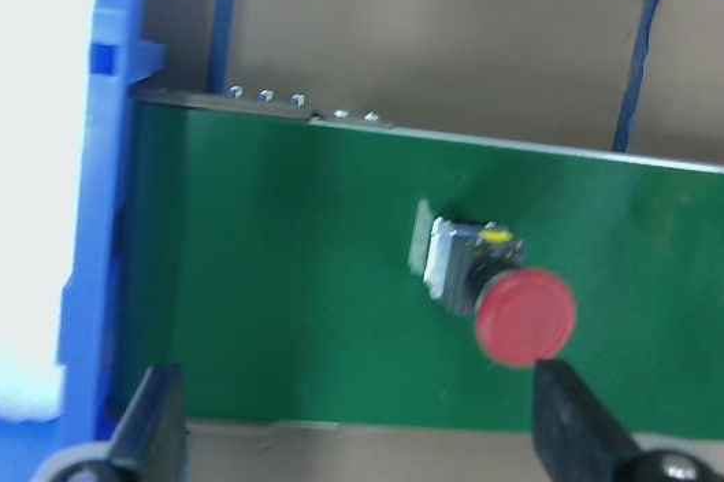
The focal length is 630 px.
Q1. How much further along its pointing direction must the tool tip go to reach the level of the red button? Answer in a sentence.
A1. The remaining forward travel before the fingers are even with the red button is 9.2cm.

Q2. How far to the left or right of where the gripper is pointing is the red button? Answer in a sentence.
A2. The lateral shift required before the jaws line up with the red button is 7.5cm to the right.

